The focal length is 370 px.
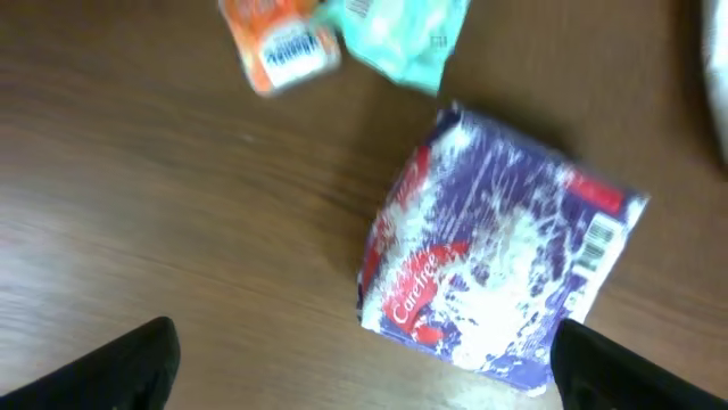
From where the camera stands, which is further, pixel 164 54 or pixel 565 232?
pixel 164 54

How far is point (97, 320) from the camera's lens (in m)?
0.24

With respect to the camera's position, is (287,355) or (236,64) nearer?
(236,64)

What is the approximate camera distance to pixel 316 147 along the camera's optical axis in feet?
0.76

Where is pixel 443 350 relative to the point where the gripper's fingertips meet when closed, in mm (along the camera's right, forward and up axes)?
(43, 98, -42)

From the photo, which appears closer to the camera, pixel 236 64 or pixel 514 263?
pixel 514 263

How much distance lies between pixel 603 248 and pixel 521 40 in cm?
13.4

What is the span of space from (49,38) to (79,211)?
101 millimetres

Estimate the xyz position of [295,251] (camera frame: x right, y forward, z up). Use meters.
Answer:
(-0.042, 0.239, -0.030)

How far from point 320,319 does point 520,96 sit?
0.20 metres

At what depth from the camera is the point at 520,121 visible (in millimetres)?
237

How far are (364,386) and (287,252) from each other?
0.11 metres

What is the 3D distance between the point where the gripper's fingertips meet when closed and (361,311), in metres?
0.10

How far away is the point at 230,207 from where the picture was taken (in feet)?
0.76

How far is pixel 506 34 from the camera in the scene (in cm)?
22.8

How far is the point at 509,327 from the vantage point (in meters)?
0.19

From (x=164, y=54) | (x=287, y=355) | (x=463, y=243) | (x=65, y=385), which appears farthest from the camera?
(x=287, y=355)

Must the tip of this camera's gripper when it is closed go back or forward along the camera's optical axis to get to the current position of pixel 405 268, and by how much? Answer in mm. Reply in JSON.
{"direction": "forward", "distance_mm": 91}

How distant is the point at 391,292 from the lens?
7.41 inches

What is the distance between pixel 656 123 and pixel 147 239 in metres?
0.34

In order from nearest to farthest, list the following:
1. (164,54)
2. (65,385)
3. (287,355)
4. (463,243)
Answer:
(65,385) < (463,243) < (164,54) < (287,355)

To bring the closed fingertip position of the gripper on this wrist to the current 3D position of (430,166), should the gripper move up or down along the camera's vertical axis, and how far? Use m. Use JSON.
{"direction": "up", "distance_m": 0.053}

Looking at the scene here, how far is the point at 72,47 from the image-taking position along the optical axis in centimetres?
21.3

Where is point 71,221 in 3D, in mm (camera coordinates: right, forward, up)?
(-179, 226, -11)

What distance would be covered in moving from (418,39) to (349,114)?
6.1 cm

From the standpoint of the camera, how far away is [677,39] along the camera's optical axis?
0.775ft

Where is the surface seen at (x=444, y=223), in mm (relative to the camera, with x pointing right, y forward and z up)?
(41, 181, -10)
